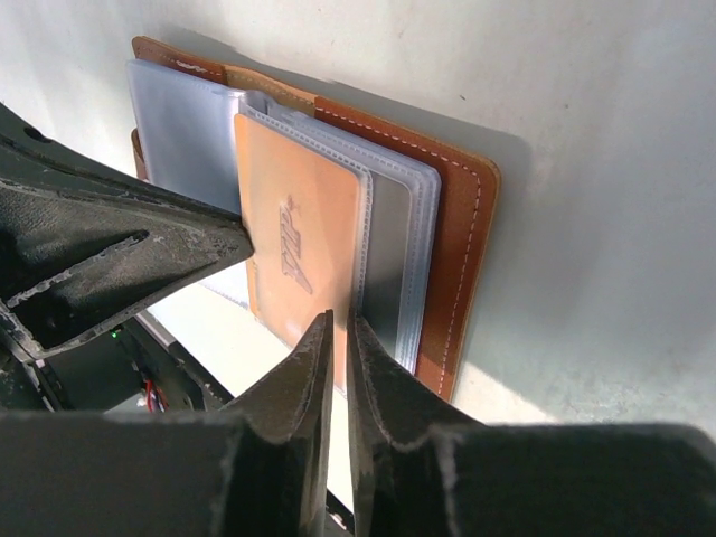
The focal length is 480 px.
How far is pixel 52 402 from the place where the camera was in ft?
1.126

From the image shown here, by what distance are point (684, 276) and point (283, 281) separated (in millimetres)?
118

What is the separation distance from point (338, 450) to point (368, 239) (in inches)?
5.16

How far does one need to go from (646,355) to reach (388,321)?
2.51 inches

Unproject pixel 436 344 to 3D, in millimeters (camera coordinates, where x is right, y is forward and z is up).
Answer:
(22, 136, -21)

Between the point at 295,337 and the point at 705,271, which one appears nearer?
the point at 705,271

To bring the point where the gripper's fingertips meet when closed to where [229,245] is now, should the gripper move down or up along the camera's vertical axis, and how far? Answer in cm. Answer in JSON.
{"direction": "up", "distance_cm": 2.5}

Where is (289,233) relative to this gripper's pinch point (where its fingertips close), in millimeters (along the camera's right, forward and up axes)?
(-16, 5, 28)

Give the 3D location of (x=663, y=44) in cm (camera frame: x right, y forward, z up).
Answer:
(4.9, 7.8, 3.6)

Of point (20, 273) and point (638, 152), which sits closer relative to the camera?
point (638, 152)

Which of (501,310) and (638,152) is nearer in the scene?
(638,152)

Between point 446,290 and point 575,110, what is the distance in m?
0.052

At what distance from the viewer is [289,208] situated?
14.8 centimetres

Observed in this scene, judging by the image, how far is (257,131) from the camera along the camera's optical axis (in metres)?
0.143

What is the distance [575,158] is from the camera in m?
0.095

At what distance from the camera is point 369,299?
14.1cm

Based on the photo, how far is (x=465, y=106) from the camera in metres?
0.107

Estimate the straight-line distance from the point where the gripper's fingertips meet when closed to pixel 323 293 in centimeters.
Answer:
1.1

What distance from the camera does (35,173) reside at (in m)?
0.146

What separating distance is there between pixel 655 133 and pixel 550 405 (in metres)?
0.071

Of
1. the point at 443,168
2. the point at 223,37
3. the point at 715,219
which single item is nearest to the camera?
the point at 715,219

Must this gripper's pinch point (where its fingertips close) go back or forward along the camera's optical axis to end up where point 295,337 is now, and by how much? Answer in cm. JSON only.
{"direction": "forward", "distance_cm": 3.0}

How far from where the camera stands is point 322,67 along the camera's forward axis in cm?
13.2

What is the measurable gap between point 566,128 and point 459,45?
0.029 m

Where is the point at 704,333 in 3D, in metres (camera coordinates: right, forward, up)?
(0.065, 0.091, -0.012)

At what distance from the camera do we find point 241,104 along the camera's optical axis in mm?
149

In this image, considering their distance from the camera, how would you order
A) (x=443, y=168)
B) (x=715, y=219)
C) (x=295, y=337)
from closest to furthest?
(x=715, y=219), (x=443, y=168), (x=295, y=337)
